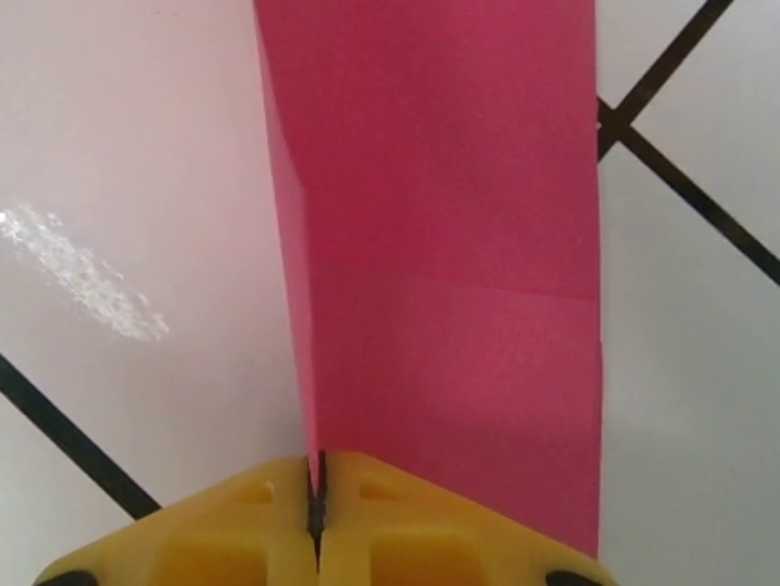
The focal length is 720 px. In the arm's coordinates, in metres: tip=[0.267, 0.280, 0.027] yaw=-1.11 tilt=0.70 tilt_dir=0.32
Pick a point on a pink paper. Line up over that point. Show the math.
Pink paper: at (431, 62)
Going straight down, the gripper lands at: (305, 483)
Gap right in the picture ≈ 0.021 m
Gap up in the picture ≈ 0.068 m
Picture right, in the arm's axes = (cos(yaw), sin(yaw)) = (cos(-1.11), sin(-1.11)) = (0.445, -0.896)
Picture up, in the arm's axes = (-sin(yaw), cos(yaw)) = (0.896, 0.445)
Move = gap right · picture right + gap up · picture up = 0.021 · (0.445, -0.896) + 0.068 · (0.896, 0.445) = (0.070, 0.011) m
Goal = tip + move = (0.267, 0.280) + (0.070, 0.011) = (0.337, 0.291) m
Distance to move = √(0.070² + 0.011²) = 0.071 m
Lined up before moving (within 0.02 m)? 0.071 ≥ 0.02, so no
